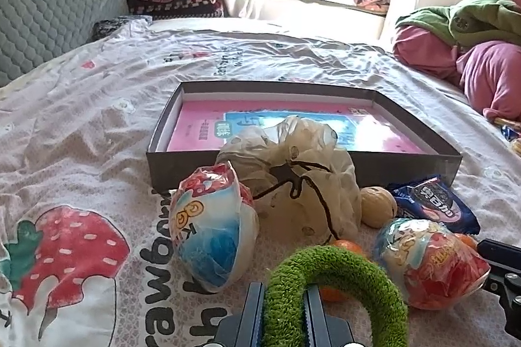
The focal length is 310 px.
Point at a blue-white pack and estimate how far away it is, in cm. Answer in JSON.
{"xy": [213, 230], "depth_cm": 14.5}
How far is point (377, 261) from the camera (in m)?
0.180
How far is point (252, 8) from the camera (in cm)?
218.7
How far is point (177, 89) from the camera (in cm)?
36.2
